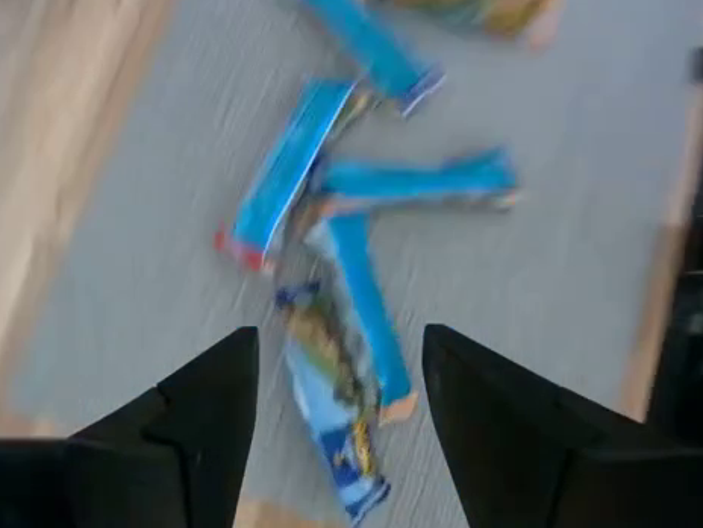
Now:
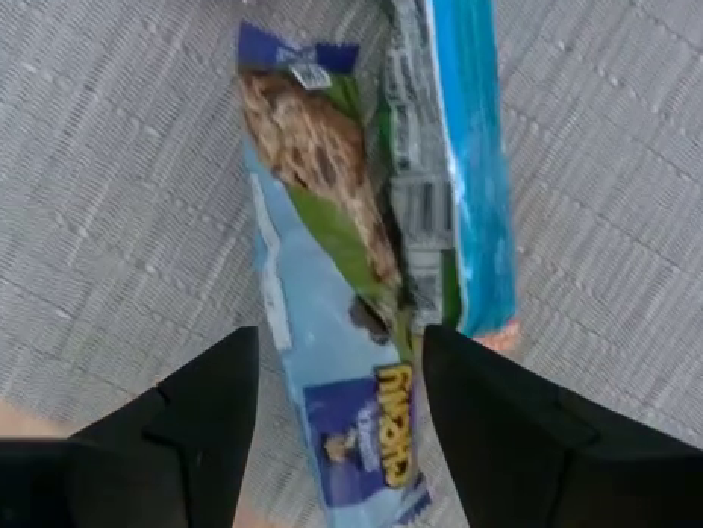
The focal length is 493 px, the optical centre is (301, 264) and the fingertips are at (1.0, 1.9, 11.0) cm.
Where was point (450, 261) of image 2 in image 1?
[374, 368]
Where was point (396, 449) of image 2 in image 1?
[366, 457]
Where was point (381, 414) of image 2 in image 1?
[354, 442]
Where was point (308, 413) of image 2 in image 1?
[323, 445]
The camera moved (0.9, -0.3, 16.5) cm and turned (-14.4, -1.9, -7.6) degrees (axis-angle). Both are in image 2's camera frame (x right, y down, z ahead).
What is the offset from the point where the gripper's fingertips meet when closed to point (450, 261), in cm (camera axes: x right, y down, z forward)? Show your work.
Same point in image 1: (374, 368)
Lens distortion: small
With the camera's turn undone = (374, 368) rotated by (14.4, 1.9, 7.6) degrees = (383, 253)
Parallax in x = 383 - 450 = -67 px
Pixels from centre = 383 - 301 = 82 px
Depth = (focal length * move right - pixels from centre * move ahead) / parallax = (493 * 0.9 - 82 * 16.5) / (-67) = (443.7 - 1353) / (-67) = -909.3 / (-67) = 13.6 cm
Right of the camera = (x - centre x) * depth / focal length = (450 - 301) * 13.6 / 493 = 4.1 cm
Down from the camera = (y - centre y) * depth / focal length = (261 - 264) * 13.6 / 493 = -0.1 cm
From the fingertips = (right, down, depth) - fingertips = (4.1, -0.1, 13.6) - (1.0, 1.9, 11.0) = (3.1, -2.0, 2.6) cm
Between the fingers? no
